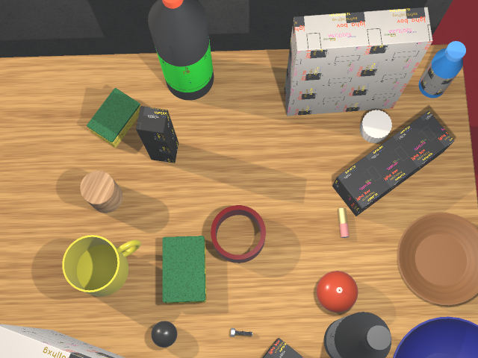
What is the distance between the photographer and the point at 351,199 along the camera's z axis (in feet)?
3.858

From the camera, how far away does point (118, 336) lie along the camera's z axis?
1.178m

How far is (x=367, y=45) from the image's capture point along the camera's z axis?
99.2cm

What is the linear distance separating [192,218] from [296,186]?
7.45 inches

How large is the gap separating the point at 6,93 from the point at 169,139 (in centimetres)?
35.1

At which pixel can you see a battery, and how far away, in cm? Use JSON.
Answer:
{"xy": [343, 223], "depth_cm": 120.4}

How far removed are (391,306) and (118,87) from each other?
2.026 feet

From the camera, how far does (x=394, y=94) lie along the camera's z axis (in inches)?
47.06

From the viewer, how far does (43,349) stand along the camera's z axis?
0.890m

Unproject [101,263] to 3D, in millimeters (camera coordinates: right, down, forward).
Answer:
(-235, 145, 1204)

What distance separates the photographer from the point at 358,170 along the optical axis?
3.837 ft

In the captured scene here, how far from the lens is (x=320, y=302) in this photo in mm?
1153

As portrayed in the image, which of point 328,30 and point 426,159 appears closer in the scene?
point 328,30

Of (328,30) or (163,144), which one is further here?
(163,144)

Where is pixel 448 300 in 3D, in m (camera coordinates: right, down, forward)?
(0.346, 0.200, 1.166)

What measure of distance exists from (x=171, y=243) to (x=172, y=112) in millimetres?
246

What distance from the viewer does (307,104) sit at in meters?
1.215
